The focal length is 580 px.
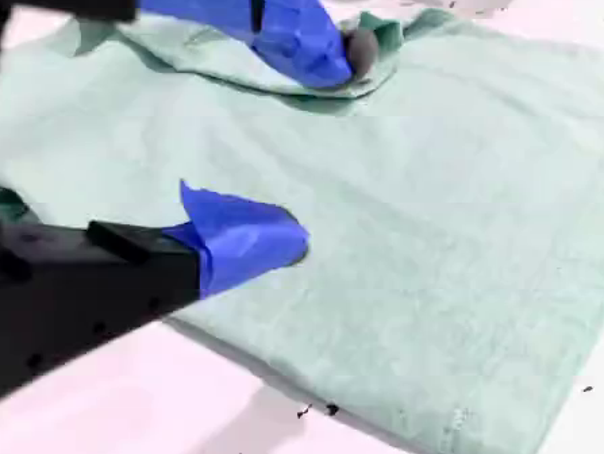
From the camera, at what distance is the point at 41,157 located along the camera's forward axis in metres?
0.241

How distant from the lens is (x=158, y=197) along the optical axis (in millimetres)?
213

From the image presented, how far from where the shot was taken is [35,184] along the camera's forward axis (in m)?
0.226

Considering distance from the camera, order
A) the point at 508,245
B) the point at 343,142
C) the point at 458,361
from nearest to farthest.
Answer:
1. the point at 458,361
2. the point at 508,245
3. the point at 343,142

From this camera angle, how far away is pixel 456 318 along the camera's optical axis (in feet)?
0.518

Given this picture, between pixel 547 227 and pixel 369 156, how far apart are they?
0.251 ft

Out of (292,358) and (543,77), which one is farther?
(543,77)

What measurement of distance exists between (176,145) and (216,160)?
0.069ft

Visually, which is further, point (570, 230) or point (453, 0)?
point (453, 0)

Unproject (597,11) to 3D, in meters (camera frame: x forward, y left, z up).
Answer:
(0.366, -0.192, 0.154)

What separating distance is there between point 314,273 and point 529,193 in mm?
88

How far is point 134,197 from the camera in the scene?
0.704ft

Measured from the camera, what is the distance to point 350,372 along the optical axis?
14.6cm

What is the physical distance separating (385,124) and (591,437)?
162 mm

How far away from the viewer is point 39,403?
151 mm

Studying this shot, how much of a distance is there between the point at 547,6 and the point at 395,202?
0.266 m

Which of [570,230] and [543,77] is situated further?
[543,77]

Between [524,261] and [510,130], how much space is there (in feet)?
0.297

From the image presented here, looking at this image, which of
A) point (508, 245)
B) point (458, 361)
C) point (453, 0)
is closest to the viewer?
point (458, 361)

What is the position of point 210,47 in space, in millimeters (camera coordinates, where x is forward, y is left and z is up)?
(308, 46, 101)

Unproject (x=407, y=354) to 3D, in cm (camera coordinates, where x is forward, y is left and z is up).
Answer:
(14.8, -2.7, -3.7)

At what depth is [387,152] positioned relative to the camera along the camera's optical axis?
0.233 metres

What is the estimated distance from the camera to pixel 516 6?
1.256ft
